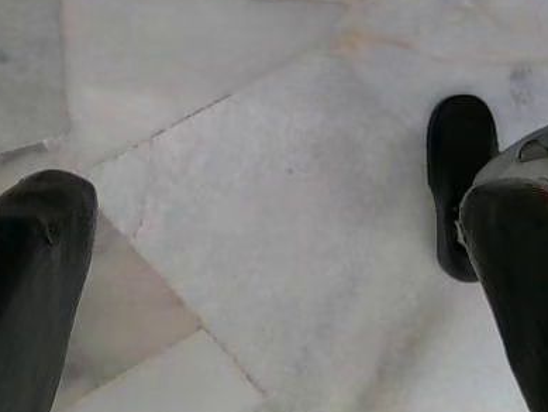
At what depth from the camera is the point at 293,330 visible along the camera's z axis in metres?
0.668

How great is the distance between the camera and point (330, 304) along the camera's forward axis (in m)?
0.660

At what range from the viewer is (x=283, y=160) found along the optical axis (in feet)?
2.124

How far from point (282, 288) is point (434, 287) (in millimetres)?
167

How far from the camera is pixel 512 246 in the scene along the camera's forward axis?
0.088 metres

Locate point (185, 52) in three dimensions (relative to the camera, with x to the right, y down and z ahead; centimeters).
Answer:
(-10.2, -17.6, 64.5)

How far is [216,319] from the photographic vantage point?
677 mm

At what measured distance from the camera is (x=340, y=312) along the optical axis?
2.166ft

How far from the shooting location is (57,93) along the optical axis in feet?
2.195

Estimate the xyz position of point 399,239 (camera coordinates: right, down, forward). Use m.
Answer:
(0.138, 0.036, 0.645)

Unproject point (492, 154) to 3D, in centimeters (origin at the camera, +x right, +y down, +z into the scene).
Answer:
(22.6, -5.4, 60.1)

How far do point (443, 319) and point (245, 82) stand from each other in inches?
13.44

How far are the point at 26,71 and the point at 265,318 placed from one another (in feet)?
1.350

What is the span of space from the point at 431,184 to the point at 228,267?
0.244m

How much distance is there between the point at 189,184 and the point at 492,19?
0.377 meters

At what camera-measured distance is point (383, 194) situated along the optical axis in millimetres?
641

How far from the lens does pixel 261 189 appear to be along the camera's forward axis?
2.145 ft

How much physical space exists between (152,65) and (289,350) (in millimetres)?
364

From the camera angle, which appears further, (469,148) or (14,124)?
(14,124)

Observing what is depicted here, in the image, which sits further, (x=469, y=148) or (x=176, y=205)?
(x=176, y=205)

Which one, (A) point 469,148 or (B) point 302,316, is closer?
(A) point 469,148
